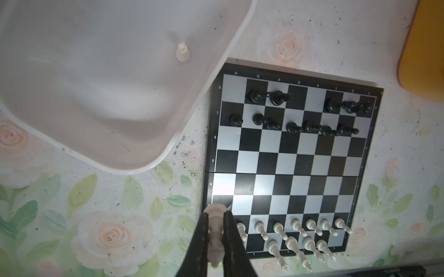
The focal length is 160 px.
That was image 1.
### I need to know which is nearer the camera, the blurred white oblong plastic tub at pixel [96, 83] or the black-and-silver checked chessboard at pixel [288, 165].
blurred white oblong plastic tub

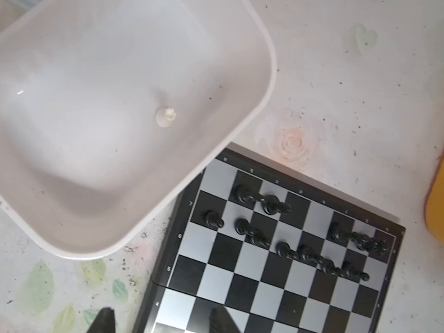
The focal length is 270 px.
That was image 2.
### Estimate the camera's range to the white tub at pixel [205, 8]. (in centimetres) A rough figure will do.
26

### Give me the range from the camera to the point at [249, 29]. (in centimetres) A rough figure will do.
25

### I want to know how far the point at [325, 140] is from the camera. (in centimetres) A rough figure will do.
36

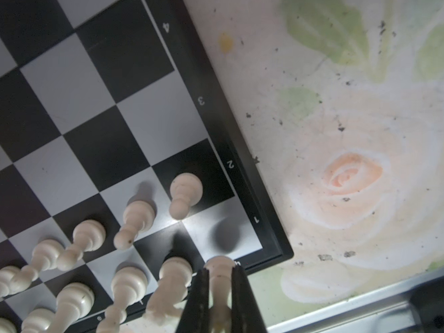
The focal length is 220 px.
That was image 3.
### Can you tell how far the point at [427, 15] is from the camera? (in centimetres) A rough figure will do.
10

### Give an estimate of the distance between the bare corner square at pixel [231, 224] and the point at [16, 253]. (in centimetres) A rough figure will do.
13

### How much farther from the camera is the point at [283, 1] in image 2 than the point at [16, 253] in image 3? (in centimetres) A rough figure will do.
20

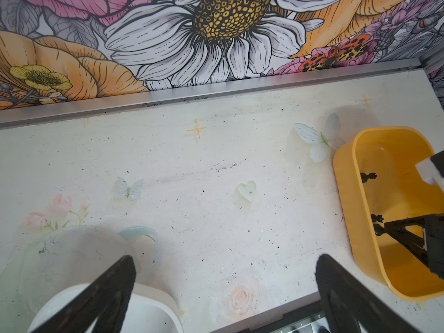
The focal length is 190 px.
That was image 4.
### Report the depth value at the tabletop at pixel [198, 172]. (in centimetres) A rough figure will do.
32

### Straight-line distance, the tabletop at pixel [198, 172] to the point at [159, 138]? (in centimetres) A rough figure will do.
9

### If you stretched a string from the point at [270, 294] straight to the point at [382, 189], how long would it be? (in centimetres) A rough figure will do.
28

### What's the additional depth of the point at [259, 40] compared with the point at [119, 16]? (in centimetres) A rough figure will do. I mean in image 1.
4

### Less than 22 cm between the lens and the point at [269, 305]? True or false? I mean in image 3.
true

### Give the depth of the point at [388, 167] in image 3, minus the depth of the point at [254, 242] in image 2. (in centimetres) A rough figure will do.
-17

